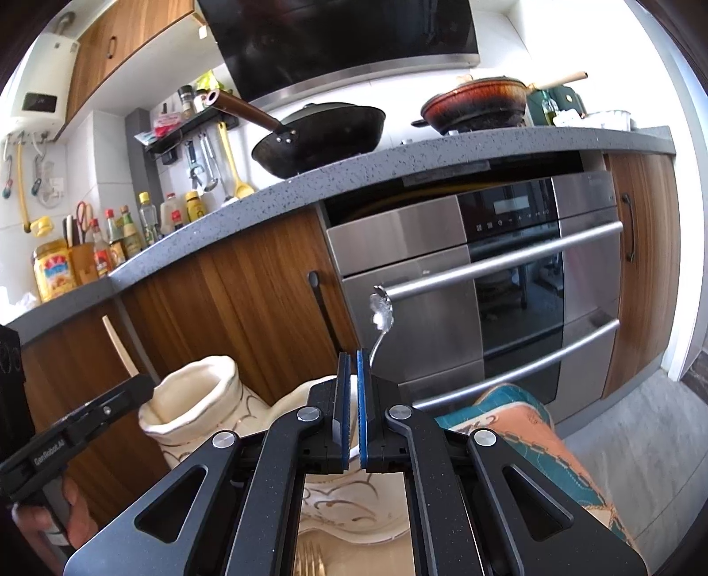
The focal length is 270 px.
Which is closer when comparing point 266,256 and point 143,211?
point 266,256

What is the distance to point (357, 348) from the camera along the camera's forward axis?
438mm

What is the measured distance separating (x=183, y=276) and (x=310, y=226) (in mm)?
247

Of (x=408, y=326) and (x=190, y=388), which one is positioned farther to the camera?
(x=408, y=326)

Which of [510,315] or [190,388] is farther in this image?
[510,315]

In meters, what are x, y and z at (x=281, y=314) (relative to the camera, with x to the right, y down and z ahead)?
(-0.118, 0.035, 0.427)

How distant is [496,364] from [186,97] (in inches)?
50.15

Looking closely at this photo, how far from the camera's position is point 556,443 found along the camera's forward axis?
166 mm

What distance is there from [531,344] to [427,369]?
0.218 meters

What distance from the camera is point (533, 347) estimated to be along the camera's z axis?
445mm

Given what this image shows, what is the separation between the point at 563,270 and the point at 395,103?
2.610 feet

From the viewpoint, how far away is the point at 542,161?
394 millimetres

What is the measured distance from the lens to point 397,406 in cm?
8.4

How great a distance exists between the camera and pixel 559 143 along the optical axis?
0.303 metres

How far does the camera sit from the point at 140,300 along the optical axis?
0.426 meters

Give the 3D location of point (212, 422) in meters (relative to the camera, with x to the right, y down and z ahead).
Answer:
(-0.079, 0.072, 0.124)

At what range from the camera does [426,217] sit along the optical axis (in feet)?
1.242
